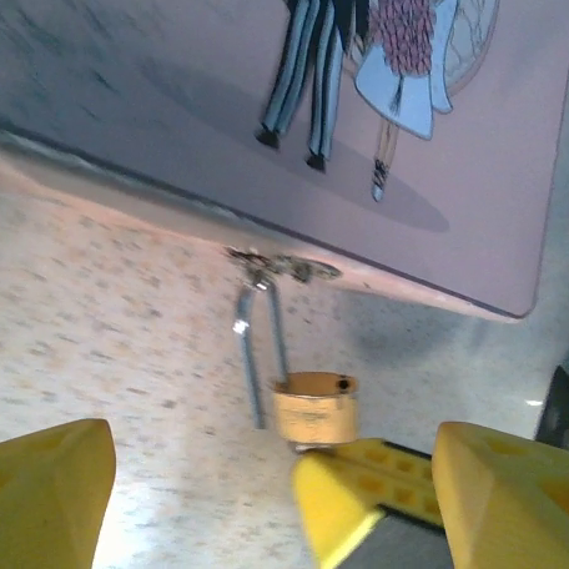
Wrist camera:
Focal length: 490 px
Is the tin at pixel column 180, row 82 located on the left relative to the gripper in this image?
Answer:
Yes.
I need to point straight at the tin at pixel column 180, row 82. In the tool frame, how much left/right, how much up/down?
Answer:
1.7 cm left, 6.3 cm up.
